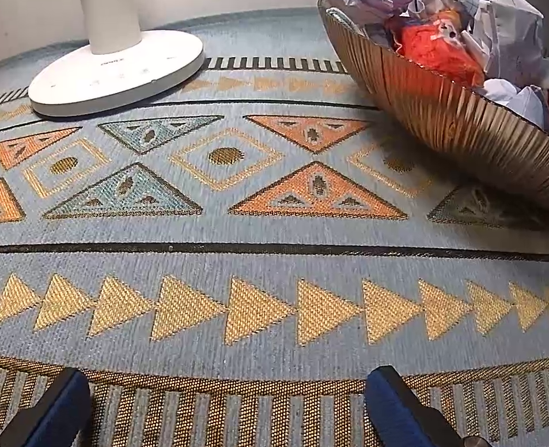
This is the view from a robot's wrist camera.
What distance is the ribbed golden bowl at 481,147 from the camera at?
13.7 cm.

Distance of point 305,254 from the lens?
15.1 cm.

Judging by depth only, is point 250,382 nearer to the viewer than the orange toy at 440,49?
Yes.

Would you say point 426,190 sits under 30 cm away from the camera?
Yes.

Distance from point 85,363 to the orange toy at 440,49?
22.6 cm.

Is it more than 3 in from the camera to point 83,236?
Yes.

